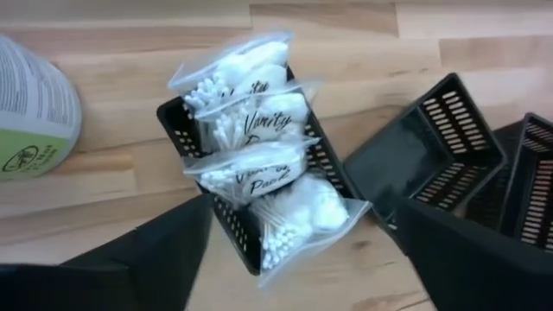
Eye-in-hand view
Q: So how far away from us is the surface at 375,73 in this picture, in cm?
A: 31.8 cm.
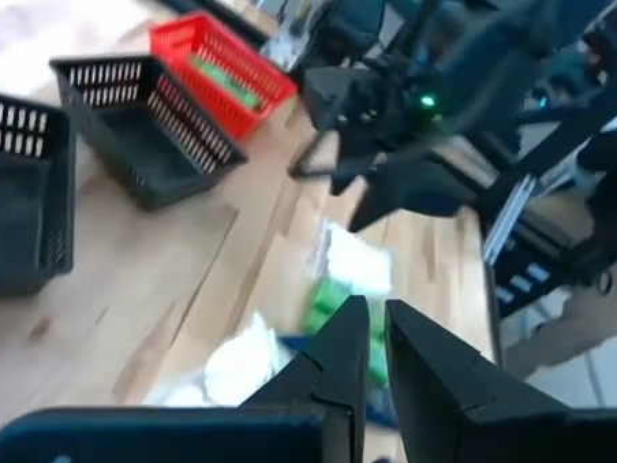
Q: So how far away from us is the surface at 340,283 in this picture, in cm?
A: 46.6 cm.
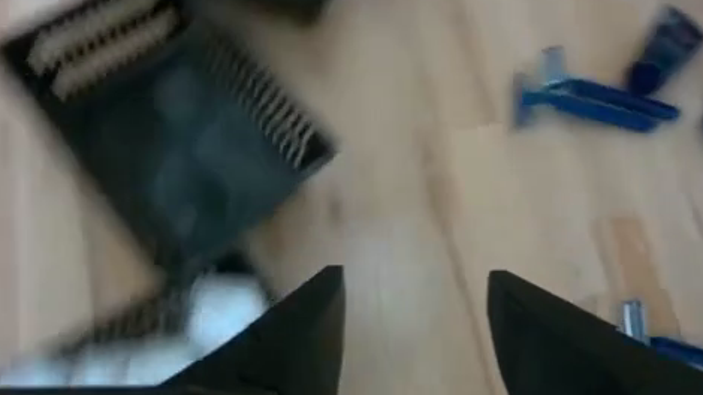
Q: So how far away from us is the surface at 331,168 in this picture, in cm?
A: 31.7 cm.
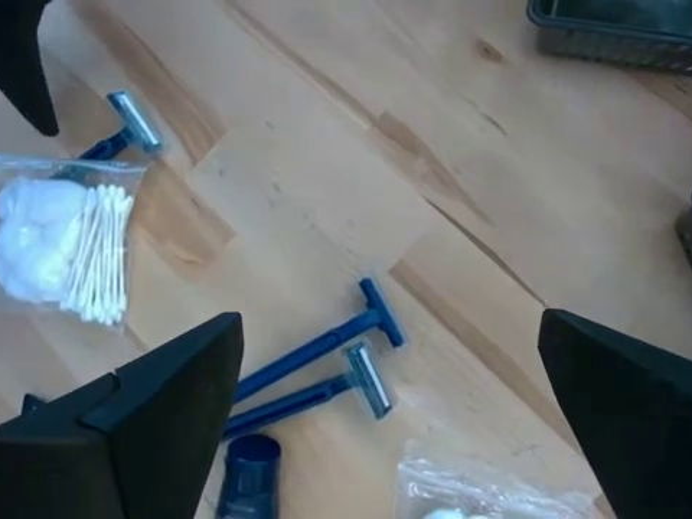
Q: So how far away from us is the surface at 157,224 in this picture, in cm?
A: 28.7 cm.
